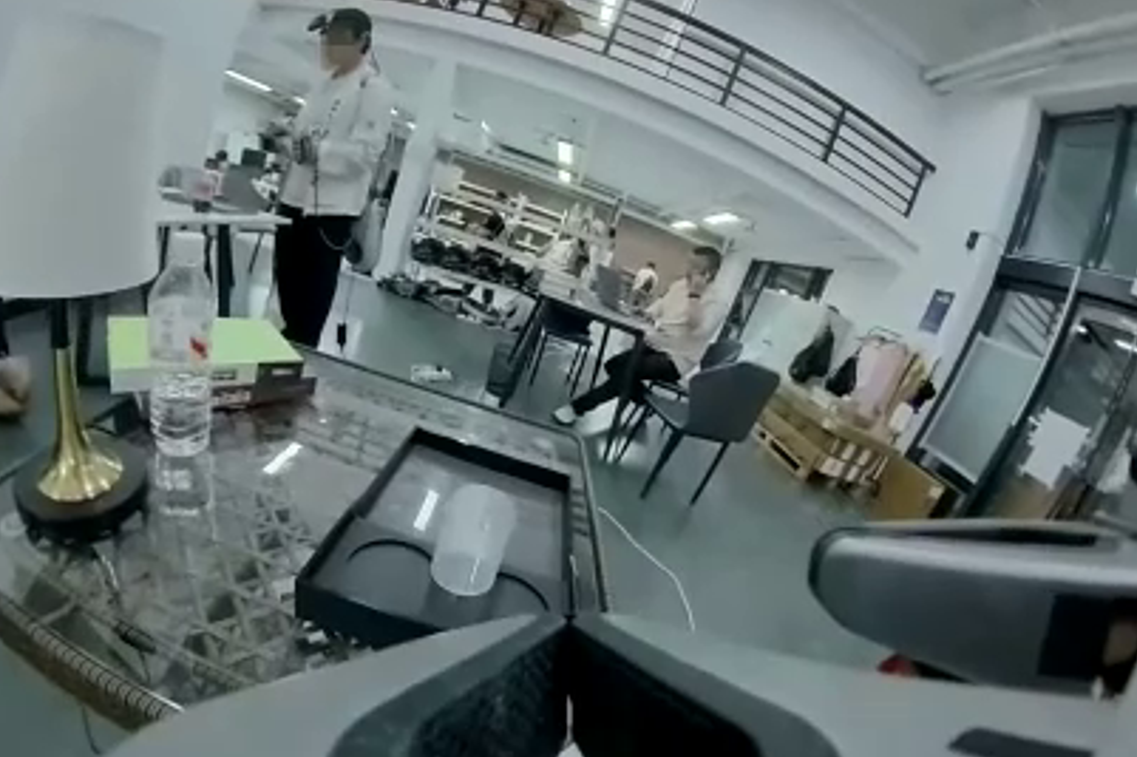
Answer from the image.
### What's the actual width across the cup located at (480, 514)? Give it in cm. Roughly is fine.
It's about 6cm across.

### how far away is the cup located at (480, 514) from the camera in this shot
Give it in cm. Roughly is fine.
It's roughly 35cm from the lens.

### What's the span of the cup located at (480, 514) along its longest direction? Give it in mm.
Probably 91mm.

